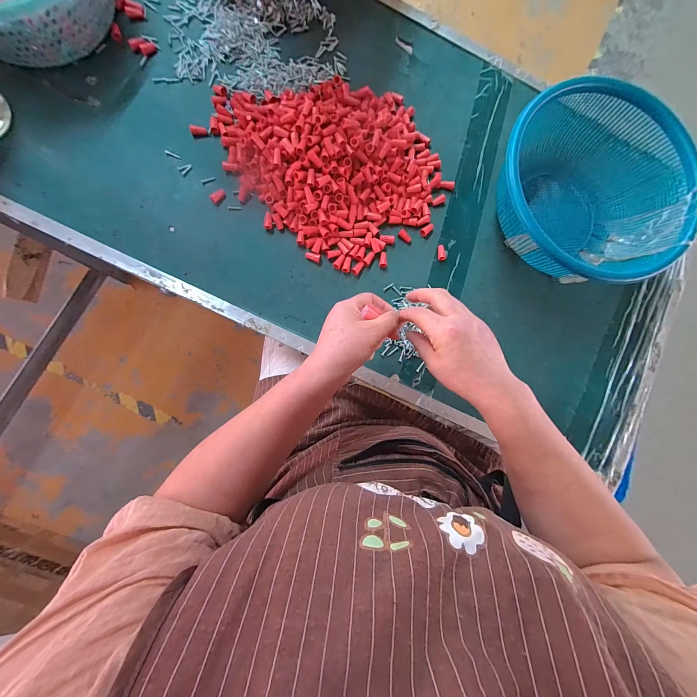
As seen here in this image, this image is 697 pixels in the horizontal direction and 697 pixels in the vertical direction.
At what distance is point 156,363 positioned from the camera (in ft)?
3.784

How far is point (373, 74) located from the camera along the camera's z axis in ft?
1.662

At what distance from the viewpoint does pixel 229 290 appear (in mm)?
455

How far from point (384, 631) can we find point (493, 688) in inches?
2.14

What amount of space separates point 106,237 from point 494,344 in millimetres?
535

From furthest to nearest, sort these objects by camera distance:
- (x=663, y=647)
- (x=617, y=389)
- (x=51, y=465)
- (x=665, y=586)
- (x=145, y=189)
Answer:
(x=51, y=465)
(x=617, y=389)
(x=145, y=189)
(x=665, y=586)
(x=663, y=647)

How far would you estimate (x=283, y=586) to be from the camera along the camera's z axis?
0.550ft

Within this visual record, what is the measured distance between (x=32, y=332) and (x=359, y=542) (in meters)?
1.458

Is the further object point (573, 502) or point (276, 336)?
point (276, 336)

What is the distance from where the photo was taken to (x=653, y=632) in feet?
0.660

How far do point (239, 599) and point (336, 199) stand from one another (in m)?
0.464

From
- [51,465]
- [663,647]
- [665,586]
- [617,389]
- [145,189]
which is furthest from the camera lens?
[51,465]

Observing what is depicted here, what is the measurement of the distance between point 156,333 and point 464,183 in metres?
1.168

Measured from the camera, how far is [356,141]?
0.440 meters

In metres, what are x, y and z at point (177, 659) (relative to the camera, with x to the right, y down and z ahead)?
(-0.078, 0.142, 0.139)

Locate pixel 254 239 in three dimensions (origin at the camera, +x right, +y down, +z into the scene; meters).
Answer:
(-0.142, -0.164, 0.461)

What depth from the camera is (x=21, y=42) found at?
1.292ft

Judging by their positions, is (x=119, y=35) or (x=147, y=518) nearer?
(x=147, y=518)

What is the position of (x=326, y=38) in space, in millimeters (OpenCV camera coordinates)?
(-35, -505, 496)

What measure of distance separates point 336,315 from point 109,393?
1176 mm

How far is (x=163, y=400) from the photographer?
1.128m

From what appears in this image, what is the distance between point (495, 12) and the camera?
1.457m

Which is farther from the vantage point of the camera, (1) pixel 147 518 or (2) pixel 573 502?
(2) pixel 573 502
